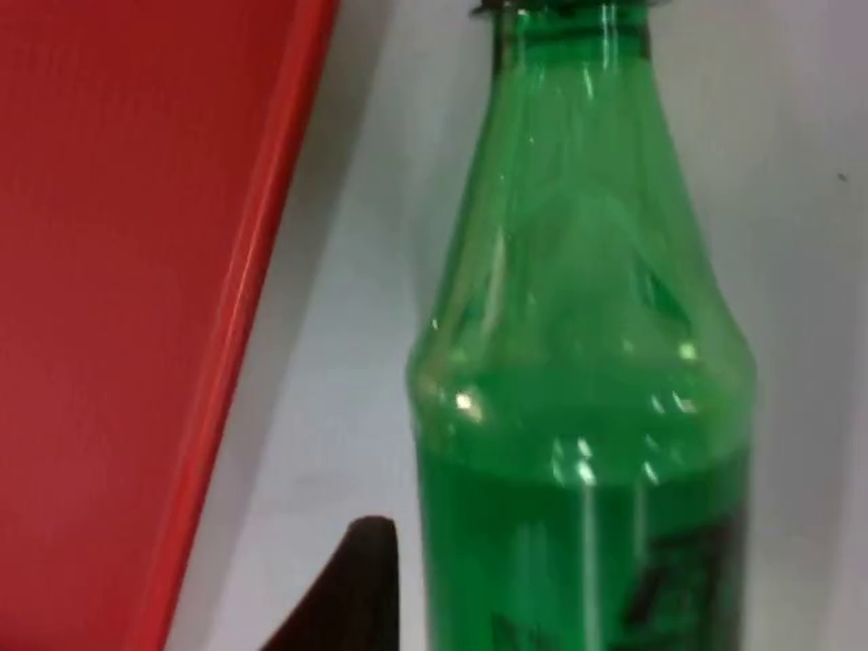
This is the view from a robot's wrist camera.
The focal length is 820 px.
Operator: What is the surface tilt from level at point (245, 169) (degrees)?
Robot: 6
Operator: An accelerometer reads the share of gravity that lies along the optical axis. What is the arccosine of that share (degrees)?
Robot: 15
